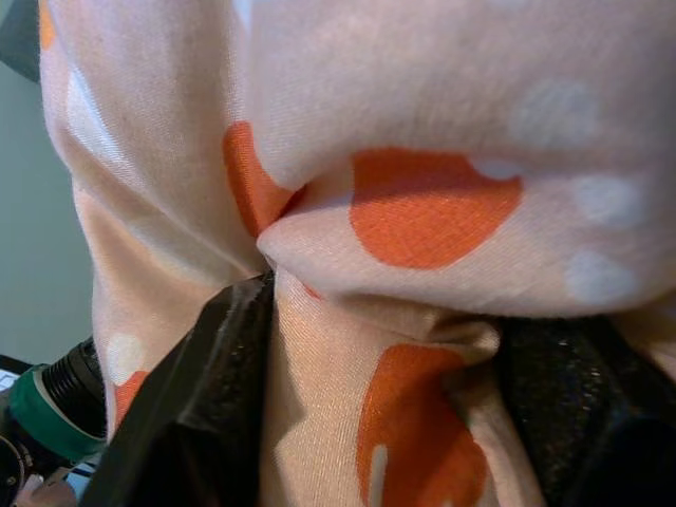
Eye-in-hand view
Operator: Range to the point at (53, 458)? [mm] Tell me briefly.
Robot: I'd say 231 mm.
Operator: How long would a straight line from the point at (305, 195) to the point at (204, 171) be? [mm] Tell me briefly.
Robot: Looks like 21 mm.
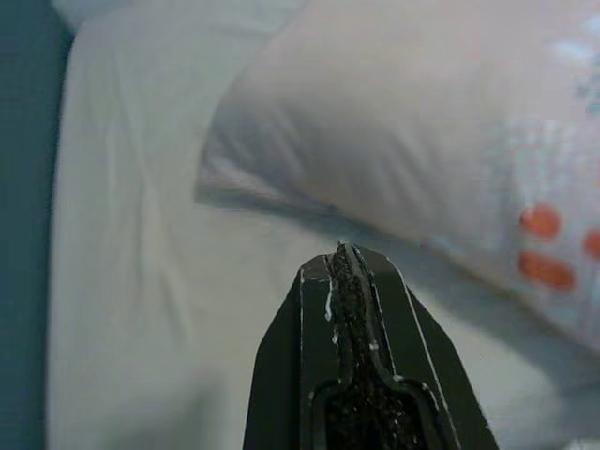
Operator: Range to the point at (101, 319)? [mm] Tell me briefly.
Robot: I'd say 412 mm.
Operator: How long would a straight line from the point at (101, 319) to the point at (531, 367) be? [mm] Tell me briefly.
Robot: Looks like 422 mm.
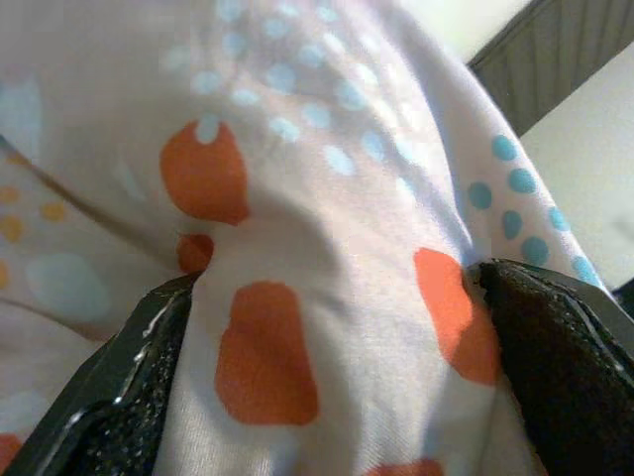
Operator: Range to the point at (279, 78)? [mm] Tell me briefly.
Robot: I'd say 95 mm.
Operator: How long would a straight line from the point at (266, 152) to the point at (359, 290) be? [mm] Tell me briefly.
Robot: Looks like 35 mm.
